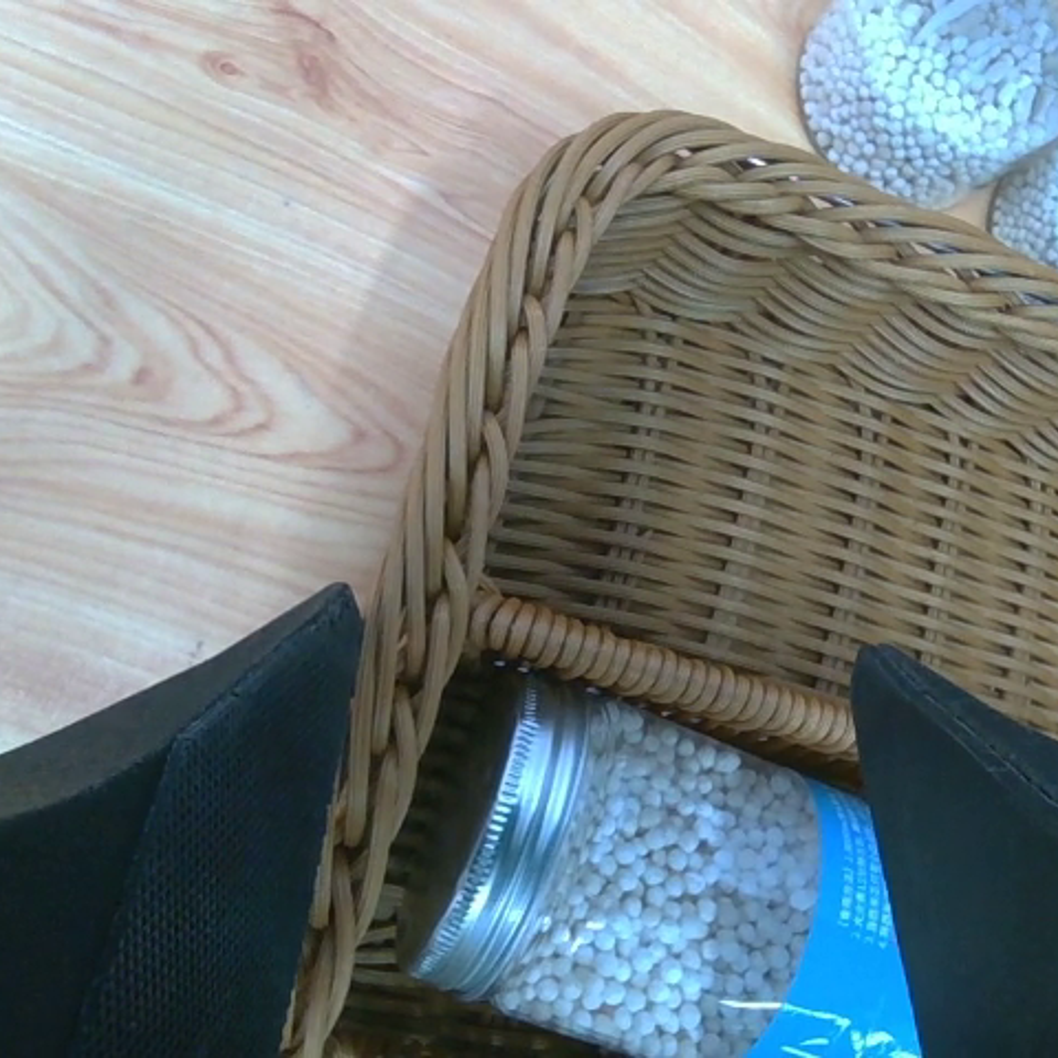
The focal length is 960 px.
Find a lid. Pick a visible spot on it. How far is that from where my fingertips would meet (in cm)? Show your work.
Where the fingertips would meet: at (627, 657), depth ≈ 14.9 cm
Lid: at (474, 891), depth ≈ 14.7 cm
Ahead = object depth − fingertip depth = 14.7 − 14.9 = -0.2 cm
Right of the fingertips ≈ -2.4 cm
Down from the fingertips ≈ 3.6 cm
Distance = √(ahead² + right² + down²) = √((-0.2)² + (-2.4)² + 3.6²) = 4.3 cm
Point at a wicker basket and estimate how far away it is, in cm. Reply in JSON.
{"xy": [812, 439], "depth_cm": 23.7}
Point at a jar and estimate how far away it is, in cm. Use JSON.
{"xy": [644, 898], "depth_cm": 15.6}
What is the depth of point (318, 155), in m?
0.218
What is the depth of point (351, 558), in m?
0.211
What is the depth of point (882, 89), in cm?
22.7
